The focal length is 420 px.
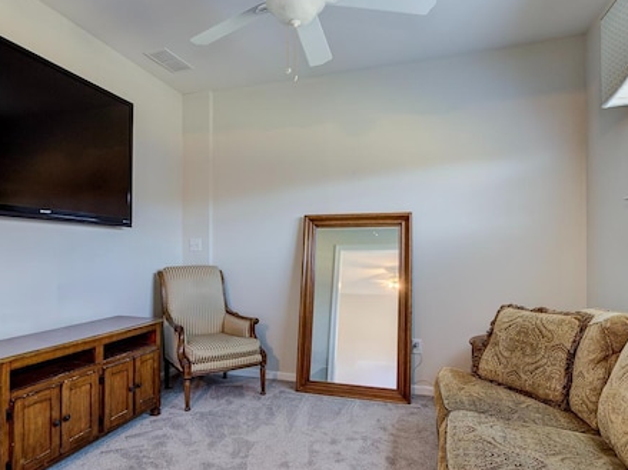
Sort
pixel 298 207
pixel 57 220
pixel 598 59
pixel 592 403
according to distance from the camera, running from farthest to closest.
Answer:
pixel 298 207
pixel 598 59
pixel 57 220
pixel 592 403

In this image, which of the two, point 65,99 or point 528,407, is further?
point 65,99

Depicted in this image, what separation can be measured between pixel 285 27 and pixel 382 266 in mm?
1931

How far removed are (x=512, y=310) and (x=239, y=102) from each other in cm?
284

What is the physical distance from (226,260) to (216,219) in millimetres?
409

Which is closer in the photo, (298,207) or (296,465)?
(296,465)

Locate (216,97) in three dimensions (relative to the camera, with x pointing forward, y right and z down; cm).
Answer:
(393, -94, -131)

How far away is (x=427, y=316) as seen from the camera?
345 centimetres

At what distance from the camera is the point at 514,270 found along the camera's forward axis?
3.32 m

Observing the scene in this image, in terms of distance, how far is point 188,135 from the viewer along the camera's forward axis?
3.97 metres

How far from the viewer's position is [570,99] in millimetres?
3270

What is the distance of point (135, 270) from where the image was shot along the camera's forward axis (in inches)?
127

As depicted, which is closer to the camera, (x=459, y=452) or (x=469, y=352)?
(x=459, y=452)

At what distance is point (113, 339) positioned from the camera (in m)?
2.38

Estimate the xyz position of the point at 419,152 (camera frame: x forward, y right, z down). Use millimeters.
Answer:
(3515, 833, -667)

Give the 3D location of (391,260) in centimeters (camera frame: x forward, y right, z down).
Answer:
(348, 61, 21)

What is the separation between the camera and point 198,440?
240 centimetres

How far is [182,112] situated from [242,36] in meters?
1.33

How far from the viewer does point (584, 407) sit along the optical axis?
190cm

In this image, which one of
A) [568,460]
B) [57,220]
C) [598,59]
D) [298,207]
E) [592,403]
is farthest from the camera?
[298,207]

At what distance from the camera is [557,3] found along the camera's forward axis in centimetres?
279

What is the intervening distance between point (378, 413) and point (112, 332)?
189 centimetres

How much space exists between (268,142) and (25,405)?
2.78 metres
